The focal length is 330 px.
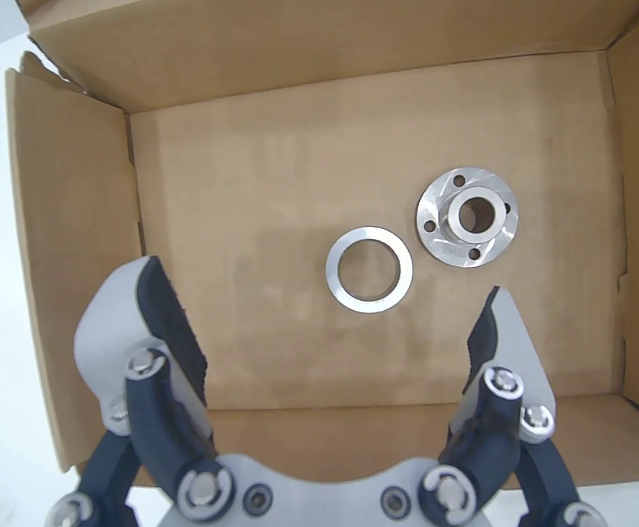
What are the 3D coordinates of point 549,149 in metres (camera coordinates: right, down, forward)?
(0.130, -0.065, 0.178)

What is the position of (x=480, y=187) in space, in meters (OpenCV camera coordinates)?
(0.082, -0.038, 0.163)

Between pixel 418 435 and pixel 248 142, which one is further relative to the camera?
pixel 248 142

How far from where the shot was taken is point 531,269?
0.181m

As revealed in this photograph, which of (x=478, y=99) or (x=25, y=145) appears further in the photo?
(x=478, y=99)

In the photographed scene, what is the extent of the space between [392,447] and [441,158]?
0.163m

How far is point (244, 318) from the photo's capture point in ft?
0.672

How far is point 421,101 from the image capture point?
18.8cm

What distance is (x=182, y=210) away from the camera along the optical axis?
20.9 cm

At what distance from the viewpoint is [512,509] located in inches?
7.40

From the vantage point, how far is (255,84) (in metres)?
0.195

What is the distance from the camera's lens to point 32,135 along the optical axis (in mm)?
158

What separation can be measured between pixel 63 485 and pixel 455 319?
309mm

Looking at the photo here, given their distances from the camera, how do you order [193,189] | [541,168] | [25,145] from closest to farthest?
[25,145]
[541,168]
[193,189]

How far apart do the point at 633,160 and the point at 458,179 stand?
0.092m

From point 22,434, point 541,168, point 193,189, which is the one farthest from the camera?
point 22,434

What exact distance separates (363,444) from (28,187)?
0.216m

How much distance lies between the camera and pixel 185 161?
209 mm

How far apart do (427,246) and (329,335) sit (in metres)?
0.079

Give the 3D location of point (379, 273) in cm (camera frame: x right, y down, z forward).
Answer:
(3.6, 0.6, 19.3)

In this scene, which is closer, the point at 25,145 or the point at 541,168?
the point at 25,145

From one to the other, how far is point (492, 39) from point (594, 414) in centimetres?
21.2

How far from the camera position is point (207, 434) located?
7.6cm
